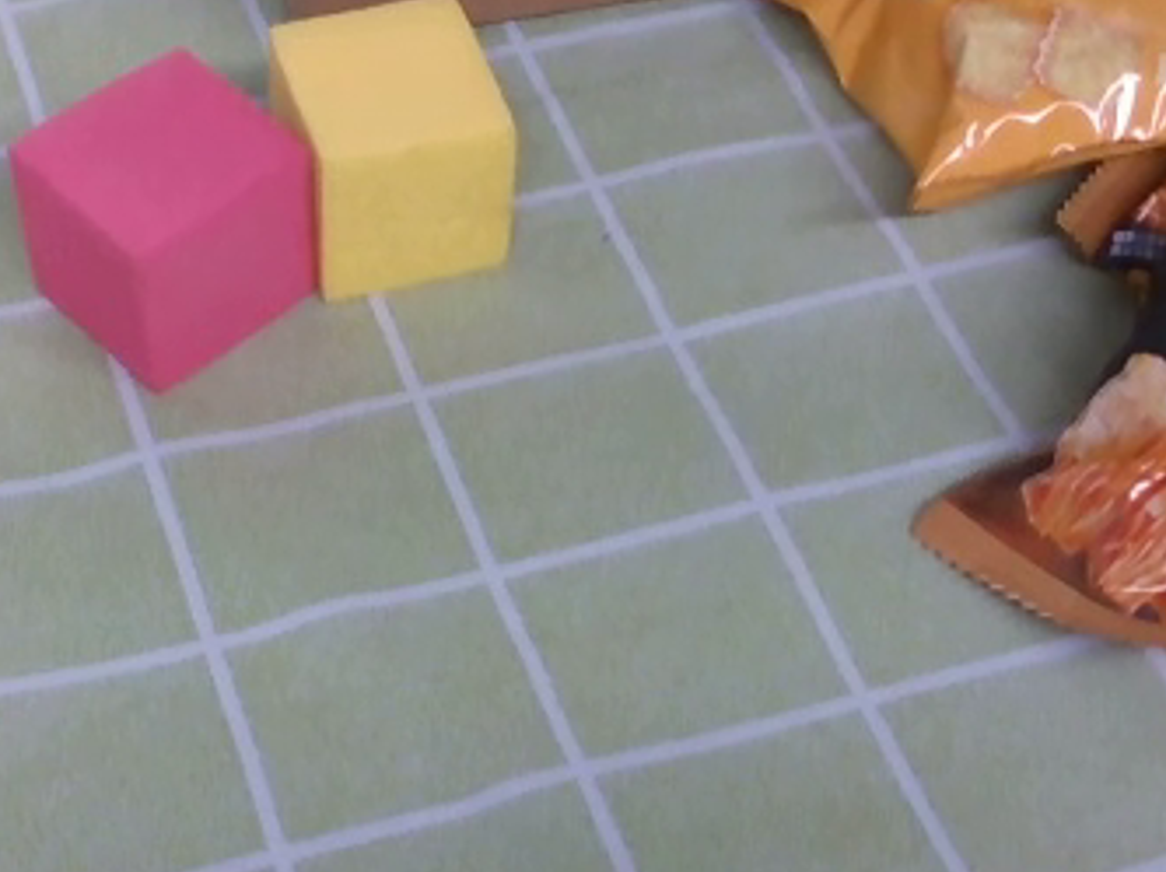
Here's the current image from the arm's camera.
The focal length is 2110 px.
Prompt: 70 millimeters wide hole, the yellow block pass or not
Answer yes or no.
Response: Yes

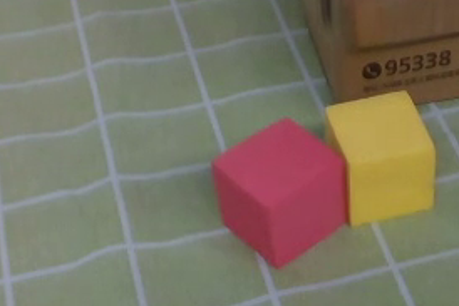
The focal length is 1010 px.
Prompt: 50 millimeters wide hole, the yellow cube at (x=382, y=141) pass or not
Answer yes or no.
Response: Yes

